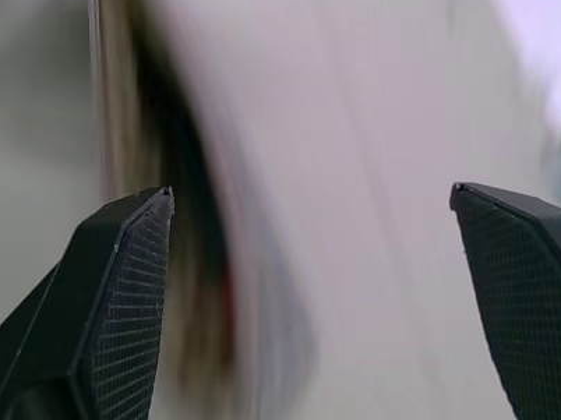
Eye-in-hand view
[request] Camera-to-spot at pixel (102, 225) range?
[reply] 7.6 cm.
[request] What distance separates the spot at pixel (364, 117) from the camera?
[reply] 39.9 cm.
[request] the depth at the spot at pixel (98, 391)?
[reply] 6.2 cm.
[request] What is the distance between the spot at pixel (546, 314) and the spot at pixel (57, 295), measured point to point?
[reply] 6.1 cm.
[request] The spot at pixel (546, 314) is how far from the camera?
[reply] 7.2 cm.
